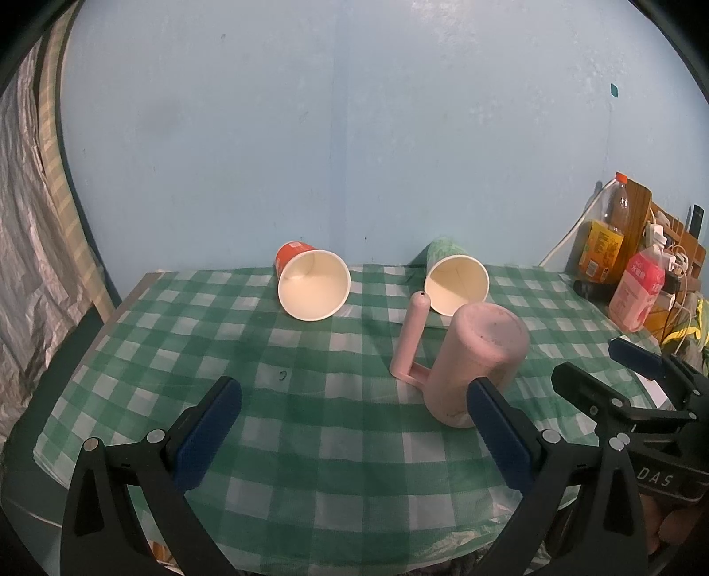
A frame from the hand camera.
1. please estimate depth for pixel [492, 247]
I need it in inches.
Pixel [492, 247] sits 17.7 in from the camera.
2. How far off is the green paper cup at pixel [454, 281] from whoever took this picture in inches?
In this image, the depth of the green paper cup at pixel [454, 281] is roughly 15.2 in.
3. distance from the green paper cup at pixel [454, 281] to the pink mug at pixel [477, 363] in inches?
The direct distance between the green paper cup at pixel [454, 281] and the pink mug at pixel [477, 363] works out to 9.2 in.
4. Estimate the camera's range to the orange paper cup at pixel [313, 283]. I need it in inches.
The camera is separated from the orange paper cup at pixel [313, 283] by 13.7 in.
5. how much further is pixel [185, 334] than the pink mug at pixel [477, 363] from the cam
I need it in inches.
From the camera, pixel [185, 334] is more distant than the pink mug at pixel [477, 363] by 4.5 in.
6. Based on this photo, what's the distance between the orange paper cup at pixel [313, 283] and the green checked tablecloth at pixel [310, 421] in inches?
The direct distance between the orange paper cup at pixel [313, 283] and the green checked tablecloth at pixel [310, 421] works out to 7.1 in.
